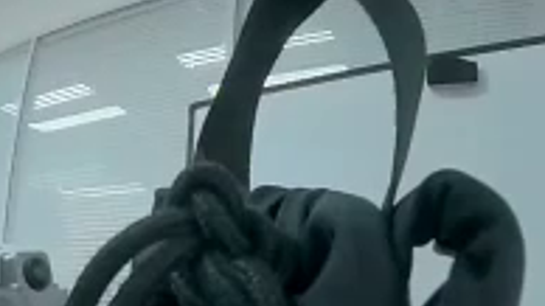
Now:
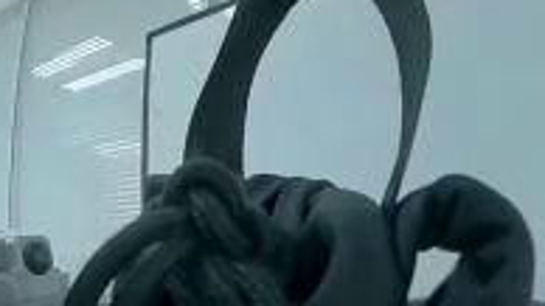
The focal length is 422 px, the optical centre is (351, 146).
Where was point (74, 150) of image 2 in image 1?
[79, 198]
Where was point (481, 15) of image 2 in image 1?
[491, 121]
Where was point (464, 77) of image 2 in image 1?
[477, 169]
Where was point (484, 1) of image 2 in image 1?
[493, 110]
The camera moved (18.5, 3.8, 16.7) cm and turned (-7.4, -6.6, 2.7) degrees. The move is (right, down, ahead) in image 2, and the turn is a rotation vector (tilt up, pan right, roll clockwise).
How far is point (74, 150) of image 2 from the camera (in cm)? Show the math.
Match in image 1: (79, 198)
Lens distortion: too large to triangulate
Depth by eye ≈ 149.6 cm
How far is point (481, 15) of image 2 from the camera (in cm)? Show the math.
Match in image 1: (491, 121)
Lens distortion: too large to triangulate
Depth by eye ≈ 69.6 cm
